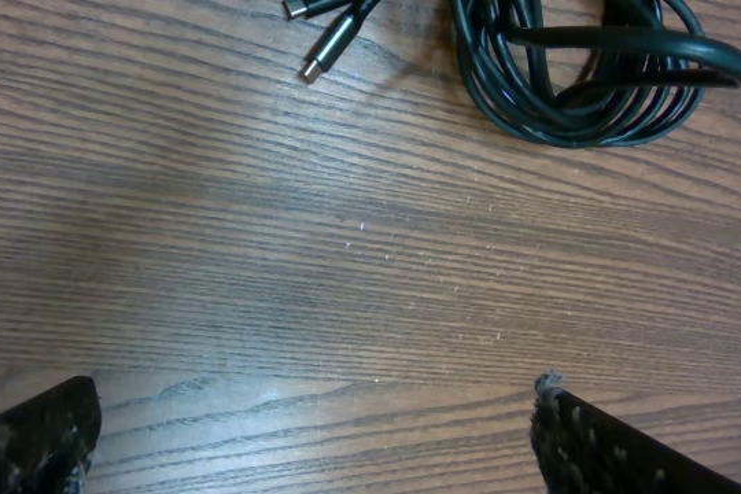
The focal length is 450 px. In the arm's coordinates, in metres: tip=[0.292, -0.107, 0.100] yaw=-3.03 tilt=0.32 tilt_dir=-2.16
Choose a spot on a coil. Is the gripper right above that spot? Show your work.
Coil: pixel (582, 83)
Where the gripper would land: (268, 271)
Gap right in the image ~ 0.134 m
Gap up in the image ~ 0.084 m
Image right, in the arm's axes = (cos(yaw), sin(yaw)) = (cos(-3.03), sin(-3.03)) = (-0.994, -0.111)
Image up, in the arm's axes = (-sin(yaw), cos(yaw)) = (0.111, -0.994)
Move = gap right * image right + gap up * image up = 0.134 * (-0.994, -0.111) + 0.084 * (0.111, -0.994) = (-0.124, -0.098) m
New position = tip + move = (0.292, -0.107) + (-0.124, -0.098) = (0.168, -0.205) m
Distance to move = sqrt((-0.124)**2 + (-0.098)**2) = 0.158 m
Lined up (within 0.02 m)? 0.158 >= 0.02, so no
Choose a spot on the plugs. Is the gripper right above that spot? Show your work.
Plugs: pixel (328, 50)
Where the gripper would land: (268, 271)
Gap right in the image ~ 0.023 m
Gap up in the image ~ 0.092 m
Image right, in the arm's axes = (cos(yaw), sin(yaw)) = (cos(-3.03), sin(-3.03)) = (-0.994, -0.111)
Image up, in the arm's axes = (-sin(yaw), cos(yaw)) = (0.111, -0.994)
Move = gap right * image right + gap up * image up = 0.023 * (-0.994, -0.111) + 0.092 * (0.111, -0.994) = (-0.013, -0.094) m
New position = tip + move = (0.292, -0.107) + (-0.013, -0.094) = (0.279, -0.201) m
Distance to move = sqrt((-0.013)**2 + (-0.094)**2) = 0.095 m
Lined up (within 0.02 m)? 0.095 >= 0.02, so no
